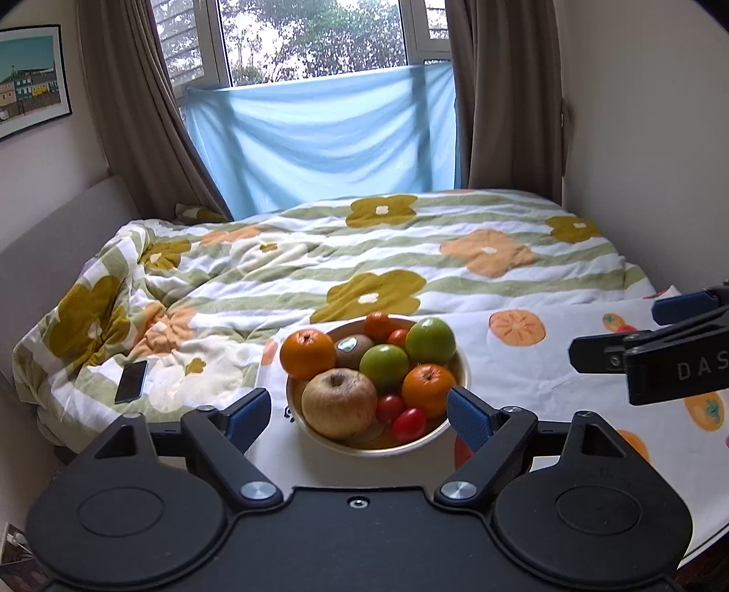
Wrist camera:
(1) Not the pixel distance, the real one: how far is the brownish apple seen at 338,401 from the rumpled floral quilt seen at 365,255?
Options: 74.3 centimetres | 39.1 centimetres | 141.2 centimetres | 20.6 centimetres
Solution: 74.3 centimetres
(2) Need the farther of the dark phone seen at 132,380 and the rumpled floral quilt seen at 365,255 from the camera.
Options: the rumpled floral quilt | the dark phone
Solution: the rumpled floral quilt
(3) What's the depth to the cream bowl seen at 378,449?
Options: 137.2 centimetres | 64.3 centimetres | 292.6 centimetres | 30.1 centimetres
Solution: 30.1 centimetres
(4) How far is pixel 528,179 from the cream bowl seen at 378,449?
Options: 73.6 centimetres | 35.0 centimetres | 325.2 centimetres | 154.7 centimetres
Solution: 154.7 centimetres
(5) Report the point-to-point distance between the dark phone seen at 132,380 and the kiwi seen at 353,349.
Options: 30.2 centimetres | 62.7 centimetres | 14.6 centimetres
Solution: 62.7 centimetres
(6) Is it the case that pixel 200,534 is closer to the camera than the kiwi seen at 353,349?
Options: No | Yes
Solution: Yes
